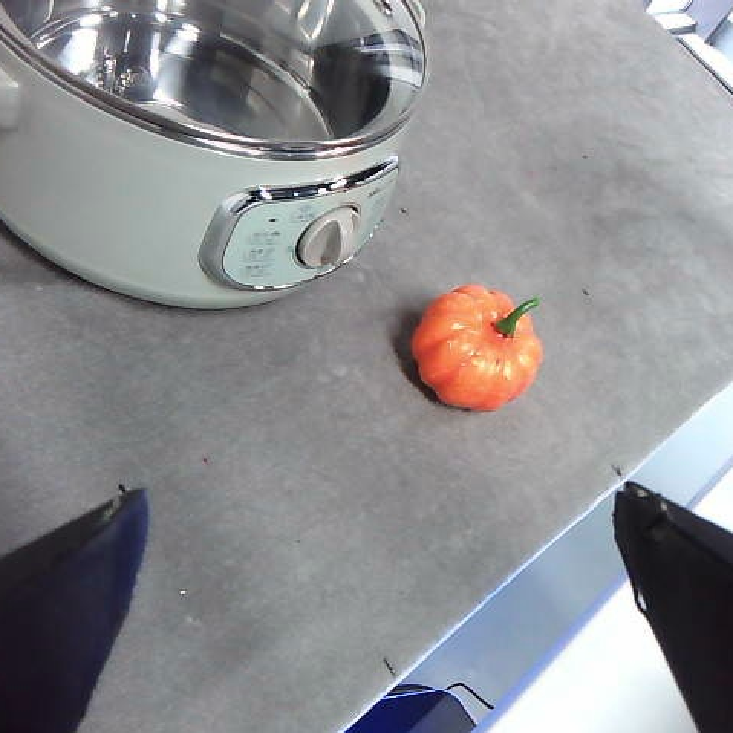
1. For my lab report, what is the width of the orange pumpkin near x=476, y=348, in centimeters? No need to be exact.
8 centimeters.
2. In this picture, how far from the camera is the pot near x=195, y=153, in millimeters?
306 millimeters.
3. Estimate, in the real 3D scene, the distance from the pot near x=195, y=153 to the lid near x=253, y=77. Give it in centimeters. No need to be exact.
21 centimeters.
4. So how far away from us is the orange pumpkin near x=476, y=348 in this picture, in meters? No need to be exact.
0.43 meters.
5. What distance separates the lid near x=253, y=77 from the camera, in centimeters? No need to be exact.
49 centimeters.
